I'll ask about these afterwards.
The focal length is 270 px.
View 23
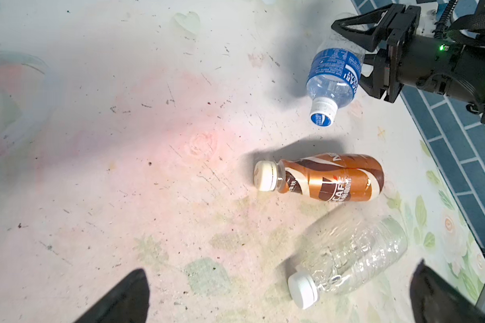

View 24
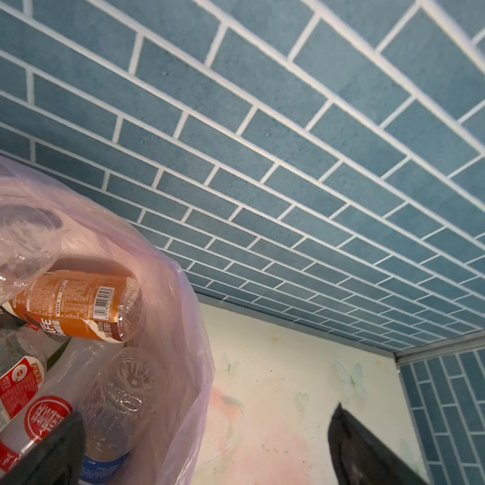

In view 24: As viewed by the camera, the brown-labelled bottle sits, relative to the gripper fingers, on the left.
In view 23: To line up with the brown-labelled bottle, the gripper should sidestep right.
